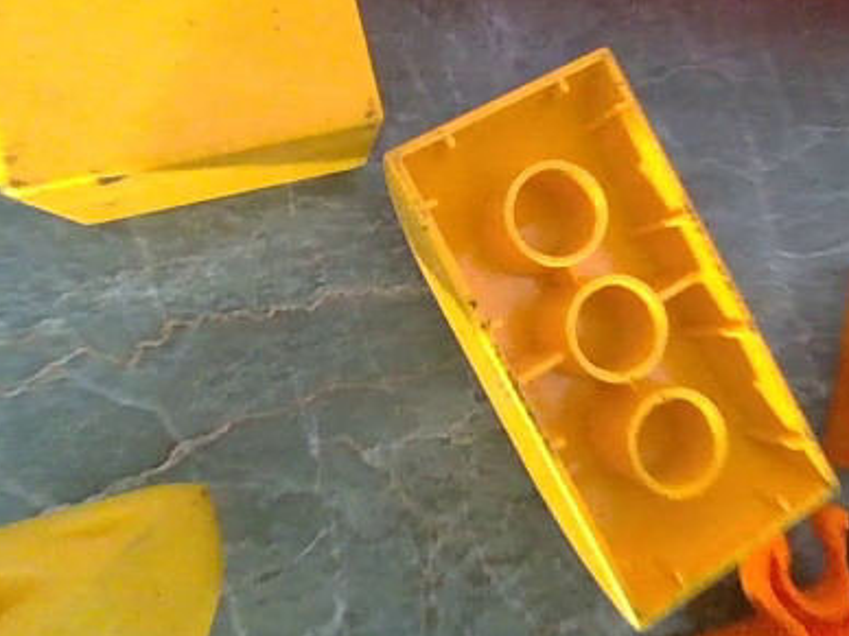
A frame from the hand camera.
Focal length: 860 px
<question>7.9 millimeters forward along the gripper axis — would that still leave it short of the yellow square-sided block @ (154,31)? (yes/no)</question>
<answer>yes</answer>
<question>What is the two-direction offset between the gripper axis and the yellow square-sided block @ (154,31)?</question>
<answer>It's 3.9 centimeters to the left and 5.0 centimeters up.</answer>
